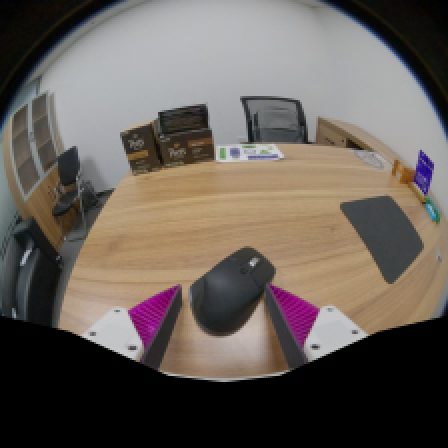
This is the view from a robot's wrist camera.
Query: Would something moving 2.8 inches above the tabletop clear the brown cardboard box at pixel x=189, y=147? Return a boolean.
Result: False
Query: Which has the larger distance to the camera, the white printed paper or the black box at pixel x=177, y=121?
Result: white printed paper
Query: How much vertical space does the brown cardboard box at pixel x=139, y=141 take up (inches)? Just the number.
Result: 6
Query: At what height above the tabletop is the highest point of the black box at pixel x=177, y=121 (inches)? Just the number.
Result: 6
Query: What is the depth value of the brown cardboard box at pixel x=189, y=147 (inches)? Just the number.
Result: 17
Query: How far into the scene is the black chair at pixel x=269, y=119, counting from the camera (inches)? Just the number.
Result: 33
